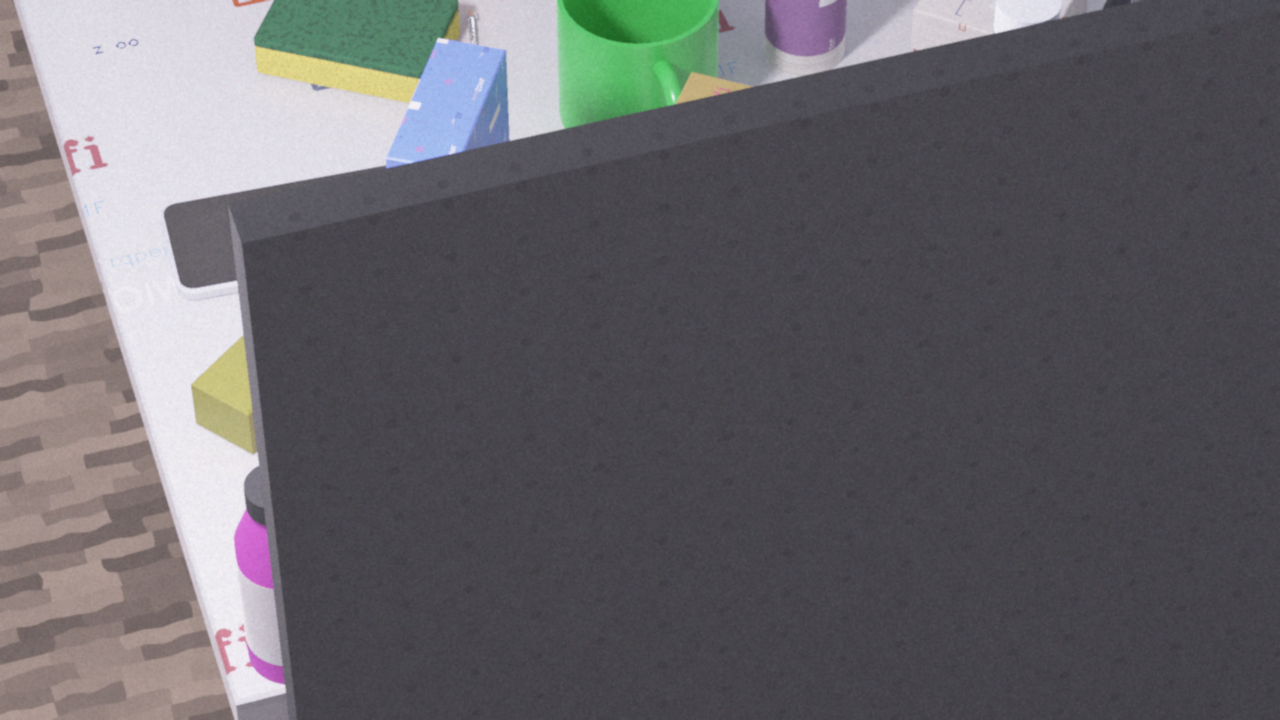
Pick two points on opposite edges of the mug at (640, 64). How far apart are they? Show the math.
True size ≈ 8.8 cm
Edge pixels: (558, 64), (717, 64)
Size in pixels = 717 − 558 = 159 px
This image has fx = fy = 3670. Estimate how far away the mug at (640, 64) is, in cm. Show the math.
Distance = focal length × true size / size in pixels = 3670 × 8.8 / 159 = 203.1 cm
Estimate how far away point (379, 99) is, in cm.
208.9
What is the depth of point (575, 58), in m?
2.02
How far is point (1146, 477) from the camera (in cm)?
146.9
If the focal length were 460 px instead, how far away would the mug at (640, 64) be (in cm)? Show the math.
Distance = focal length × true size / size in pixels = 460 × 8.8 / 159 = 25.5 cm
